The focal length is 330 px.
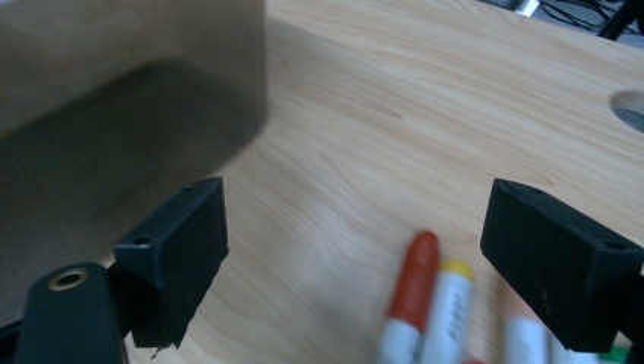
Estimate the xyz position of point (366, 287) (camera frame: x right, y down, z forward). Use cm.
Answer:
(2.1, 5.0, 15.6)

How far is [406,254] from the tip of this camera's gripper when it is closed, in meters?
0.058

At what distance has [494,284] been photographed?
0.515ft

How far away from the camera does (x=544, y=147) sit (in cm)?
20.8

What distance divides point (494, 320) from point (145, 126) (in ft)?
0.746

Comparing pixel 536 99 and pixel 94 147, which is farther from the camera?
pixel 536 99

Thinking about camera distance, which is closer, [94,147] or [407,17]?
[94,147]

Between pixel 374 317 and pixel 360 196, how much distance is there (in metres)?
0.065

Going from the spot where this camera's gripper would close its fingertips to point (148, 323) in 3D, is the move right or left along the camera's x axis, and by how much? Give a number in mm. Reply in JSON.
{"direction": "left", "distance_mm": 43}

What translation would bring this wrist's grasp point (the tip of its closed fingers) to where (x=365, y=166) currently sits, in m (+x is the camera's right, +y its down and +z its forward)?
(0.017, -0.016, 0.086)

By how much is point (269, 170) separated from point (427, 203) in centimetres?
9.2

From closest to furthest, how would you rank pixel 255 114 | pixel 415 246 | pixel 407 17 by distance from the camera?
1. pixel 415 246
2. pixel 255 114
3. pixel 407 17

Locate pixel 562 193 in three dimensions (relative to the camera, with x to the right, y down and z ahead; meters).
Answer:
(0.138, 0.007, 0.188)

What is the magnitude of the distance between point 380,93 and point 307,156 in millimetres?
79

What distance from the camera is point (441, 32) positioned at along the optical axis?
285 millimetres

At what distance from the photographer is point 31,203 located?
18.0 centimetres

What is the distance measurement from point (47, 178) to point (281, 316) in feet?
0.525

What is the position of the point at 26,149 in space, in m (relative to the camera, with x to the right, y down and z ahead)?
(-0.182, -0.020, 0.202)

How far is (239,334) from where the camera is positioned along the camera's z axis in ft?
0.469

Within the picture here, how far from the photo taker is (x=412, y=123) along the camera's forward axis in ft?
0.721

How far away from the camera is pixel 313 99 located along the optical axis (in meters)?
0.233

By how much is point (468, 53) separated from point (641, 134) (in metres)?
0.127

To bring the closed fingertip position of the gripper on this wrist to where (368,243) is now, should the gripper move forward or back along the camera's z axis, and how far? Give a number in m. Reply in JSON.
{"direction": "forward", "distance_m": 0.057}

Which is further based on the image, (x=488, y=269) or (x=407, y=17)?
(x=407, y=17)

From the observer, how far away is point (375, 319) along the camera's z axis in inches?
5.81

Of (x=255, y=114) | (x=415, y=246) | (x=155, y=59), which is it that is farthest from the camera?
(x=155, y=59)

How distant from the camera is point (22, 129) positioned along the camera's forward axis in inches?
8.36
